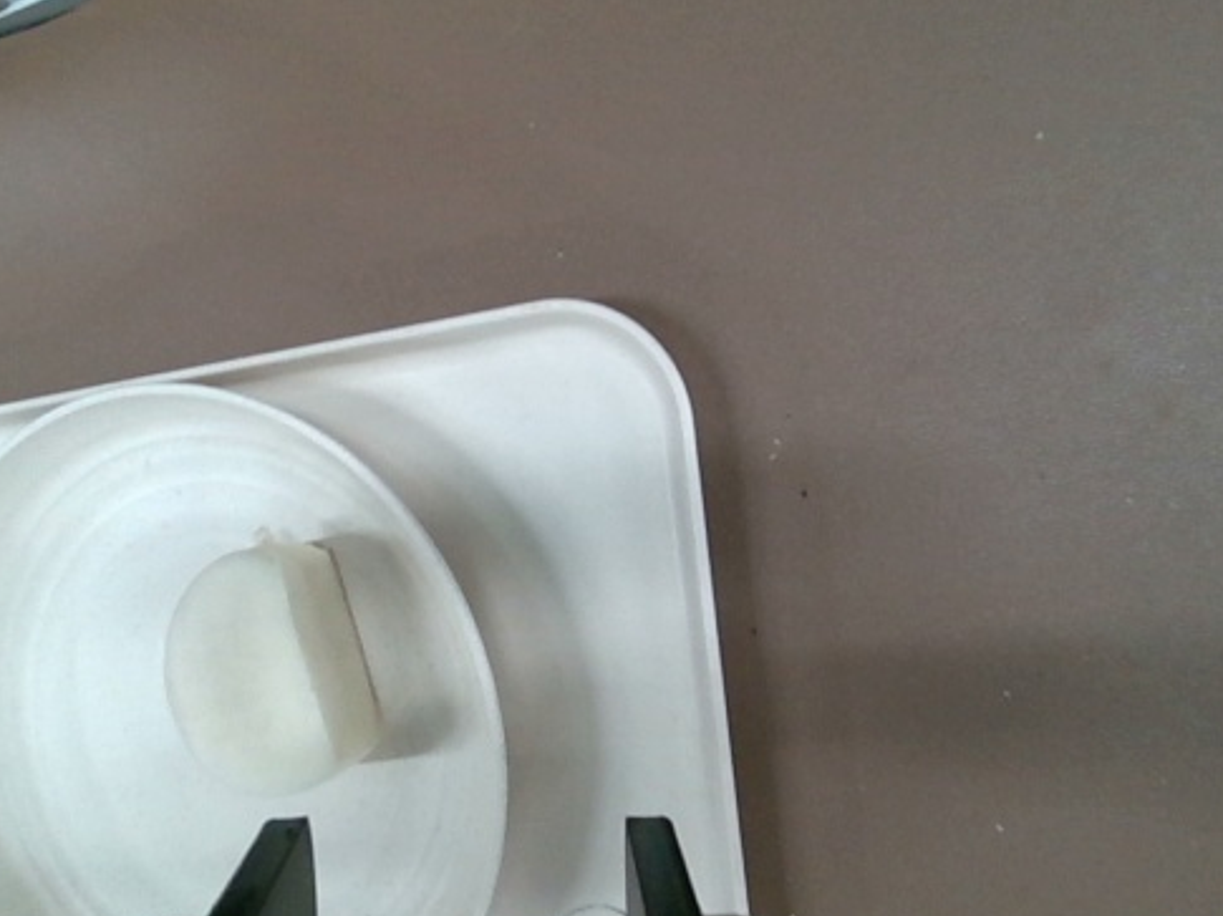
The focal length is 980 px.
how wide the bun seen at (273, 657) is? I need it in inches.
2.0 in
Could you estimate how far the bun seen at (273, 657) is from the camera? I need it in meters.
0.242 m.
